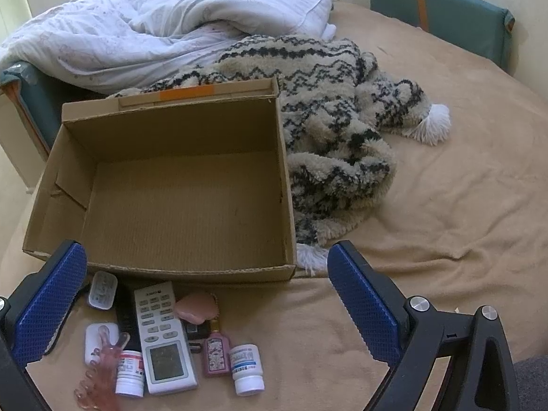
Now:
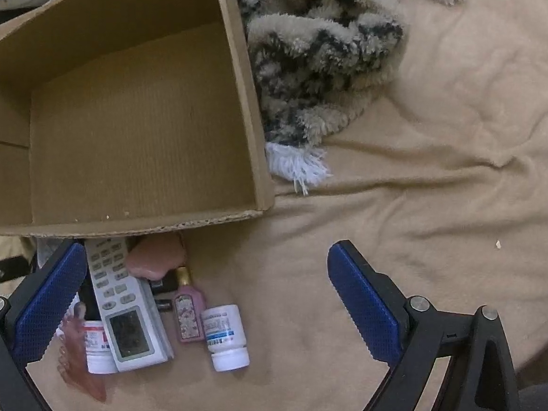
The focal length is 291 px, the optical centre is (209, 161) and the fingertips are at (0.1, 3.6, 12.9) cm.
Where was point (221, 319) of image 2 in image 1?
[247, 352]
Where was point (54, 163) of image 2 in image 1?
[110, 228]
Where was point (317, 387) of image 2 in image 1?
[316, 409]
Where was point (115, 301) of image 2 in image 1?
[158, 336]
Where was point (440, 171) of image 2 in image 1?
[410, 263]
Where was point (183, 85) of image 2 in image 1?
[231, 192]
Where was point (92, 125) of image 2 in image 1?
[151, 206]
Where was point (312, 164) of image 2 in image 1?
[319, 257]
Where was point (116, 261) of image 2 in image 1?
[164, 307]
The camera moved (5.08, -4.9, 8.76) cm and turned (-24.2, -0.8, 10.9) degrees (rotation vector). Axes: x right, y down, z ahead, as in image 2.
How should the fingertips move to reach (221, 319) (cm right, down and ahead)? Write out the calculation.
In image 1: (247, 352)
Lens distortion: too large to triangulate
Estimated depth ≈ 17.5 cm
Right of the camera ≈ 0.8 cm
Down from the camera ≈ 10.7 cm
From the fingertips = (right, down, depth) − fingertips = (0.8, 10.7, 17.5) − (0.1, 3.6, 12.9) = (0.7, 7.1, 4.6) cm
Between the fingers? no
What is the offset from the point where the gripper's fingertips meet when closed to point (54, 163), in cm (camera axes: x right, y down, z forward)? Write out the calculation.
In image 1: (110, 228)
Lens distortion: too large to triangulate
Estimated depth ≈ 29.4 cm
Right of the camera ≈ -17.4 cm
Down from the camera ≈ 0.3 cm
From the fingertips = (right, down, depth) − fingertips = (-17.4, 0.3, 29.4) − (0.1, 3.6, 12.9) = (-17.5, -3.3, 16.5) cm
Between the fingers? no
